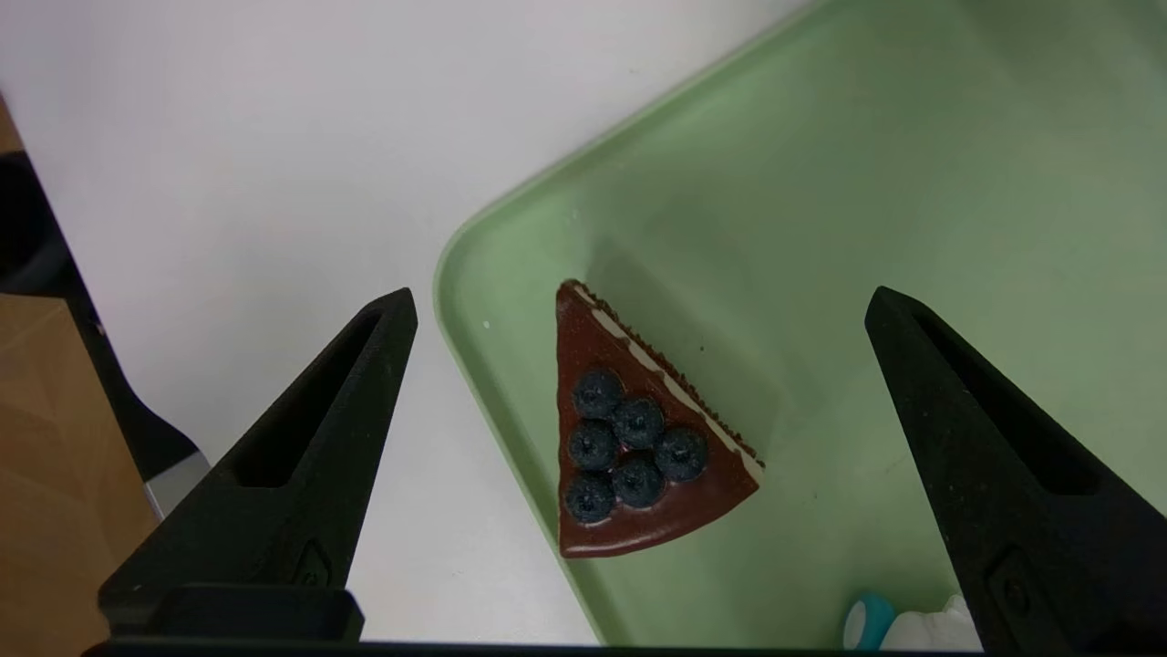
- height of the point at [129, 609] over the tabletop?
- Approx. 18.8 cm.
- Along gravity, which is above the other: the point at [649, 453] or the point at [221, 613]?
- The point at [221, 613].
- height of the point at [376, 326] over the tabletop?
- Approx. 14.2 cm.
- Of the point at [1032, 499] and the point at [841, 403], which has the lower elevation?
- The point at [841, 403].
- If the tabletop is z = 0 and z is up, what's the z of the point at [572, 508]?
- Approx. 5.1 cm.
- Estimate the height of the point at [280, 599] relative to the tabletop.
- Approx. 18.6 cm.
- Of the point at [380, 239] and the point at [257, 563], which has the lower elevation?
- The point at [380, 239].
